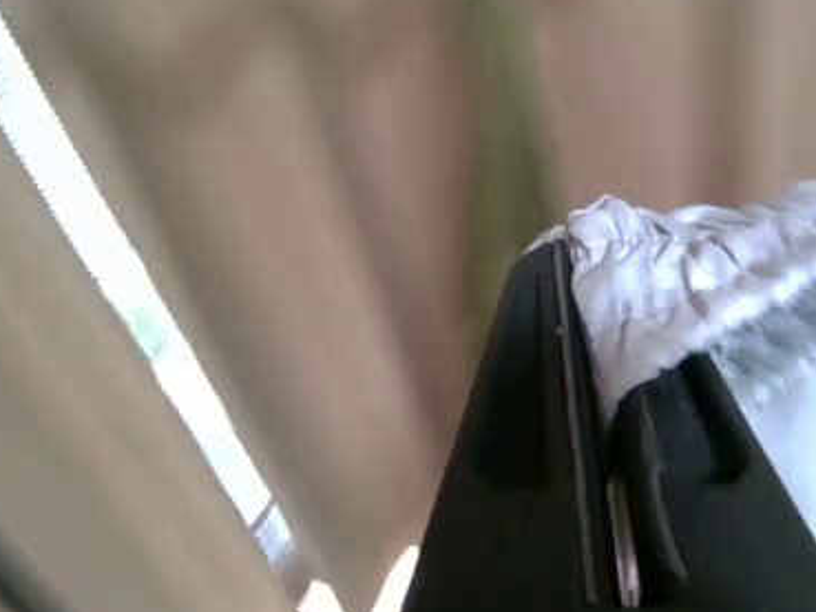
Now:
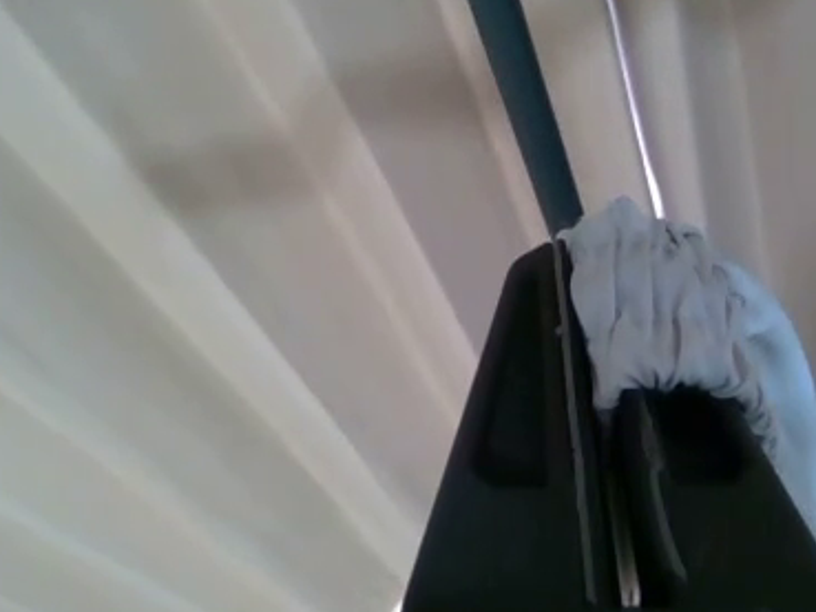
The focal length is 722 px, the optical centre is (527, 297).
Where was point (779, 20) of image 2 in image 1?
[184, 84]
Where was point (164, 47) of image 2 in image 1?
out of view
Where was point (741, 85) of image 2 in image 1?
[160, 148]
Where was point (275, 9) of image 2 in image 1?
out of view
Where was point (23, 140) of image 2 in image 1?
out of view
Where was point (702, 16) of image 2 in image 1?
[84, 73]
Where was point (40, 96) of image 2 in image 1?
out of view
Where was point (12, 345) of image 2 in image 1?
out of view
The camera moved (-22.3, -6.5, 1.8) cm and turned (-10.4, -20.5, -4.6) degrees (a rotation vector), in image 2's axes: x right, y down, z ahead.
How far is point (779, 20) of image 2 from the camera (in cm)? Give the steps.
Same point in image 1: (184, 84)
Lens distortion: small
With the camera's turn undone = (184, 84) rotated by (10.4, 20.5, 4.6) degrees = (474, -58)
Shift in x = 474 - 779 = -305 px
Pixels from centre = 474 - 527 = -53 px
Depth = (focal length · move right - pixels from centre · move ahead) / shift = (722 · (-22.3) - (-53) · 1.8) / (-305) = (-16100.6 - (-95.4)) / (-305) = -16005.2 / (-305) = 52.5 cm
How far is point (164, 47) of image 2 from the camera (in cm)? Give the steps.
Same point in image 1: out of view, so can't triangulate
Depth by eye ≈ 45.2 cm
